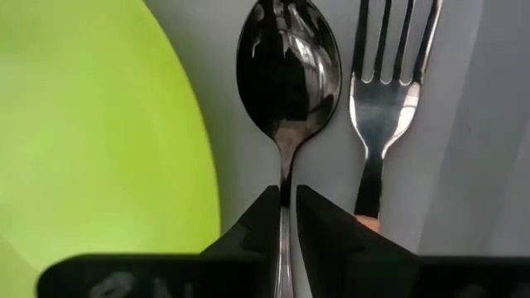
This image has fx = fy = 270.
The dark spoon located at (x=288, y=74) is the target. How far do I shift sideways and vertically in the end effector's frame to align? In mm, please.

left by 2 millimetres, up by 47 millimetres

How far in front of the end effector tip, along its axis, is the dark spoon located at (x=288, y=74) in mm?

6 millimetres

